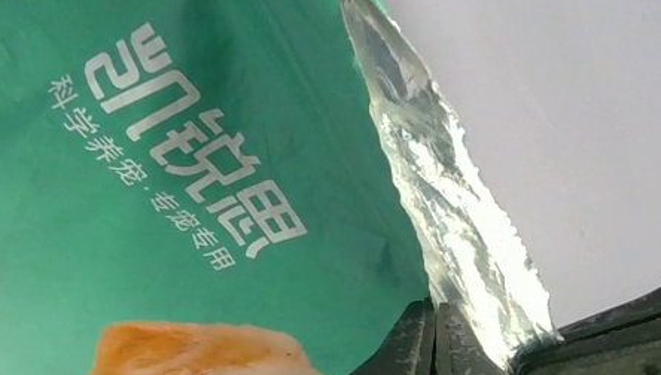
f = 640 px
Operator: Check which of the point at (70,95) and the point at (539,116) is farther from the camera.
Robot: the point at (539,116)
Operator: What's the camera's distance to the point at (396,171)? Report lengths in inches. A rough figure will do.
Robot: approx. 5 in
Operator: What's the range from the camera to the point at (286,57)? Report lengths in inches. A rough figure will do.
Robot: approx. 5 in
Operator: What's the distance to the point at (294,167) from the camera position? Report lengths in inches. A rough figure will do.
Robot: approx. 6 in
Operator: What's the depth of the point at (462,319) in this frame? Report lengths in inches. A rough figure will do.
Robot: approx. 5 in
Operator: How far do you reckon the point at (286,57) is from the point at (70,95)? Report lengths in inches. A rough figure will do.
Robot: approx. 2 in
